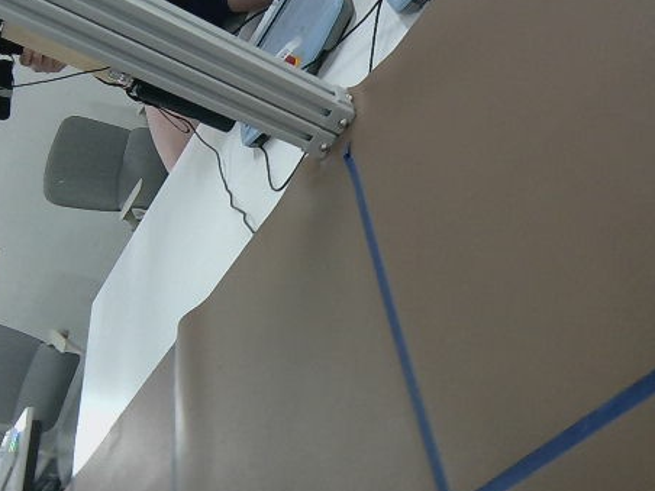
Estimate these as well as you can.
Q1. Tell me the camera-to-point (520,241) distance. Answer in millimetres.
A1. That's 405 millimeters.

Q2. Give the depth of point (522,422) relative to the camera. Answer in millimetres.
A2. The camera is 363 millimeters from point (522,422).

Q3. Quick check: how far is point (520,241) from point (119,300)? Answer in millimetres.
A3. I'd say 1347 millimeters.

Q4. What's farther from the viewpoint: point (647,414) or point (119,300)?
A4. Looks like point (119,300).

